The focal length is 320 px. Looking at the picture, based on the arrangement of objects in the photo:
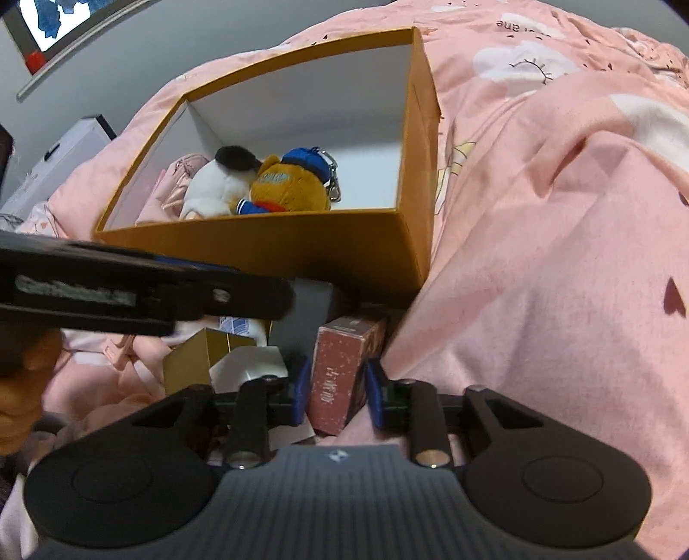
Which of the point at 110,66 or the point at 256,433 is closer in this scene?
the point at 256,433

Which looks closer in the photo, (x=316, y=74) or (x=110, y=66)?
(x=316, y=74)

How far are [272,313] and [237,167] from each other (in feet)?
0.608

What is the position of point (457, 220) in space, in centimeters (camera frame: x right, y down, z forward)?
(8.4, -5.0, 22.1)

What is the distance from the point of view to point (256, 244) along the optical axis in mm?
202

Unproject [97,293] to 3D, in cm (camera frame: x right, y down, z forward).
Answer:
(-6.5, 0.1, 6.9)

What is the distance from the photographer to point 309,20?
134.0 cm

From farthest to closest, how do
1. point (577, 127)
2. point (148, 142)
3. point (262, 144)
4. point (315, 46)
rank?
point (262, 144) > point (148, 142) > point (315, 46) > point (577, 127)

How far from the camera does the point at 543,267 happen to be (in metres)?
0.127

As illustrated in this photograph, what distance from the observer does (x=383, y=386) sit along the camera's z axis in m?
0.106

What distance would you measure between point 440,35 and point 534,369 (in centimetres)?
65.9

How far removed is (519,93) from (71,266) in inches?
15.80

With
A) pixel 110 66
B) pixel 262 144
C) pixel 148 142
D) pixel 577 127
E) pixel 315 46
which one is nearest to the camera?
pixel 577 127

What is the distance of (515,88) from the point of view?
27.2 cm

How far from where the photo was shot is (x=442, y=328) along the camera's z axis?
172 mm

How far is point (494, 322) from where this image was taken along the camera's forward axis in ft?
0.422

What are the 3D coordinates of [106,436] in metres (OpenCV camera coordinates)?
(-0.052, 0.033, 0.053)

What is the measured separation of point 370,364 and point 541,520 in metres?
0.098

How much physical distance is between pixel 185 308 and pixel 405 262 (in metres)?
0.125

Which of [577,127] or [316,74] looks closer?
[577,127]

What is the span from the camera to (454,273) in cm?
17.3

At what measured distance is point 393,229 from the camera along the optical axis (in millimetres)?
157

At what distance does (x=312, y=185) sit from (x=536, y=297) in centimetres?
21.9
